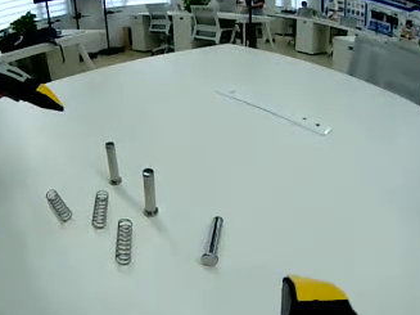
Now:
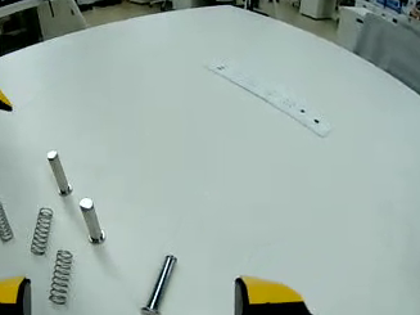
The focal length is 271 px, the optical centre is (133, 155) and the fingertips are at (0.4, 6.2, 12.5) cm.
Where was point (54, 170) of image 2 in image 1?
[109, 157]
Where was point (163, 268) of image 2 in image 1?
[214, 226]
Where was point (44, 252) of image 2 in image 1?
[104, 226]
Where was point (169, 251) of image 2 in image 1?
[216, 214]
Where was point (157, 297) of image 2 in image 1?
[212, 247]
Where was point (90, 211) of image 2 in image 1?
[149, 179]
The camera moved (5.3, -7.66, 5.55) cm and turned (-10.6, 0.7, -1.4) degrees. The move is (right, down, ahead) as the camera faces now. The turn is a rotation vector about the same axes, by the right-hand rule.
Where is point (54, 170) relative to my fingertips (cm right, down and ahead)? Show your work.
Match in image 1: (109, 157)
Lens distortion: small
With the camera's turn undone = (109, 157) rotated by (10.6, -0.7, 1.4) degrees = (106, 106)
Shift in y = 106 - 170 = -64 px
Pixels from centre = 106 - 155 = -49 px
Depth = (focal length * move down - pixels from centre * move ahead) / shift = (271 * (-7.66) - (-49) * 5.55) / (-64) = (-2075.86 - (-271.95)) / (-64) = -1803.91 / (-64) = 28.2 cm
Right of the camera ~ -8.5 cm
Down from the camera ~ 1.6 cm
Offset = (right, down, depth) - fingertips = (-8.5, 1.6, 28.2) - (0.4, 6.2, 12.5) = (-8.9, -4.6, 15.7) cm
Would the fingertips close on that exact spot? no
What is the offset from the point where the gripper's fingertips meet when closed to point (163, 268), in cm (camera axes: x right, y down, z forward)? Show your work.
Match in image 1: (214, 226)
Lens distortion: small
With the camera's turn undone = (214, 226) rotated by (10.6, -0.7, 1.4) degrees = (207, 176)
Shift in y = 176 - 268 = -92 px
Pixels from centre = 176 - 155 = 21 px
Depth = (focal length * move down - pixels from centre * move ahead) / shift = (271 * (-7.66) - 21 * 5.55) / (-92) = (-2075.86 - 116.55) / (-92) = -2192.41 / (-92) = 23.8 cm
Right of the camera ~ 2.8 cm
Down from the camera ~ 10.7 cm
Offset = (right, down, depth) - fingertips = (2.8, 10.7, 23.8) - (0.4, 6.2, 12.5) = (2.4, 4.5, 11.3) cm
Would the fingertips close on that exact spot? no
